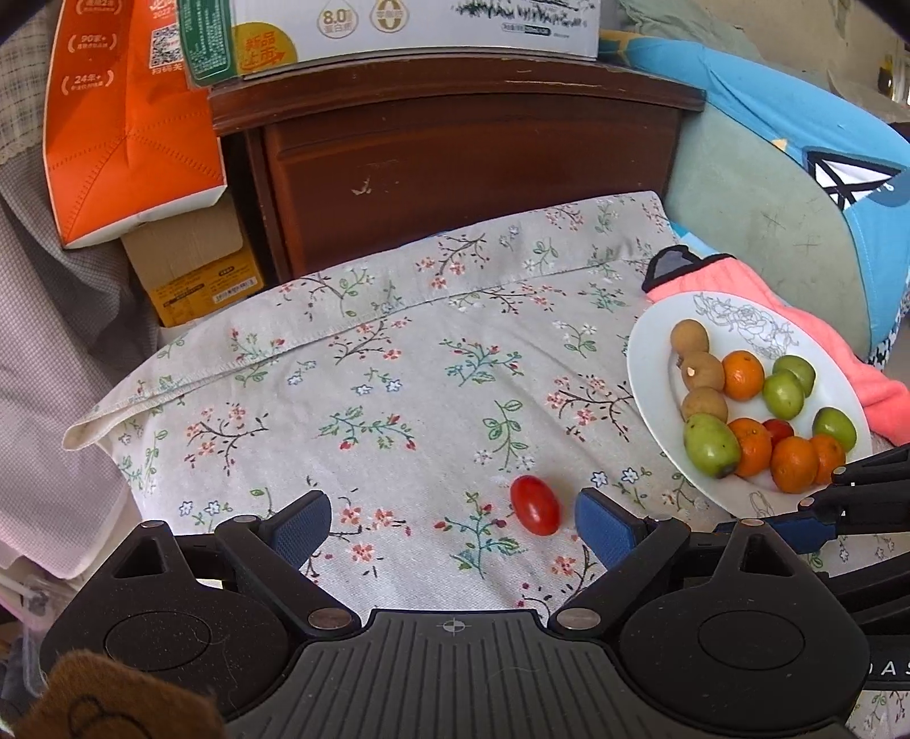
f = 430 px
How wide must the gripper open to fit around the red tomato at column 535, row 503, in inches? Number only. 0.8
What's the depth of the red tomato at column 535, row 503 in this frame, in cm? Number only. 18.4
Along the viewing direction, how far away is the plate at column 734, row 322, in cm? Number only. 27.8
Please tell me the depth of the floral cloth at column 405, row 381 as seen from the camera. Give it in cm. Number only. 25.6
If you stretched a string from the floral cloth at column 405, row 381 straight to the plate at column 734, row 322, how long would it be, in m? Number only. 0.254
